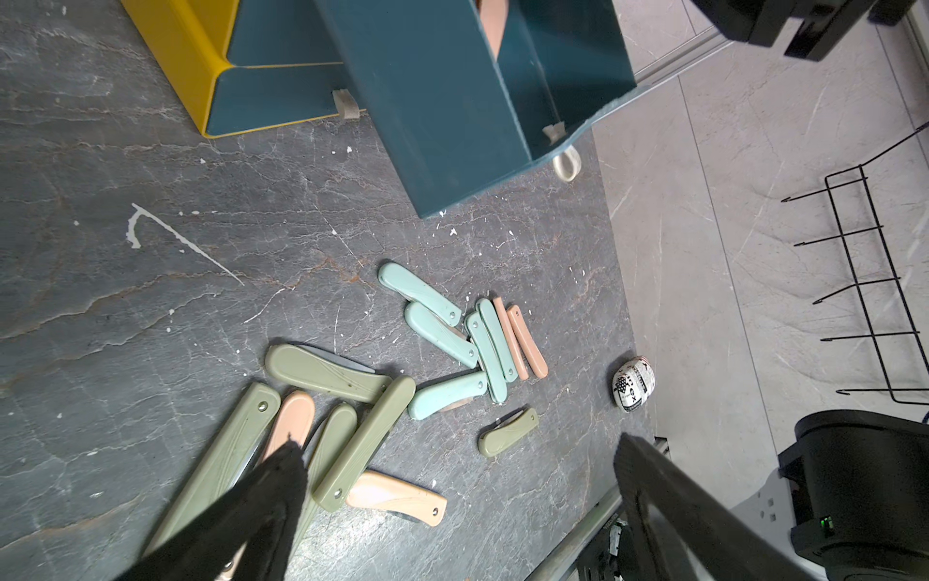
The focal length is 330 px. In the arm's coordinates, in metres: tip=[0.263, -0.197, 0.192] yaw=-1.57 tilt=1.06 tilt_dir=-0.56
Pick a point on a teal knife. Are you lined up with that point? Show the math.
Teal knife: at (424, 321)
Spot straight below the gripper: (278, 433)
Offset right in the picture ≈ 0.106 m
Offset up in the picture ≈ 0.086 m
Picture right, in the arm's axes = (cos(yaw), sin(yaw)) = (cos(-1.57), sin(-1.57)) = (0.001, -1.000)
Picture up, in the arm's axes = (-sin(yaw), cos(yaw)) = (1.000, 0.001)
Move = offset right × picture right + offset up × picture up = 0.106 × (0.001, -1.000) + 0.086 × (1.000, 0.001) = (0.086, -0.106) m
New position = tip + move = (0.263, -0.197) + (0.086, -0.106) = (0.349, -0.303) m
Distance to move = √(0.086² + (-0.106)²) = 0.136 m
Lined up (within 0.02 m)? 0.136 ≥ 0.02, so no
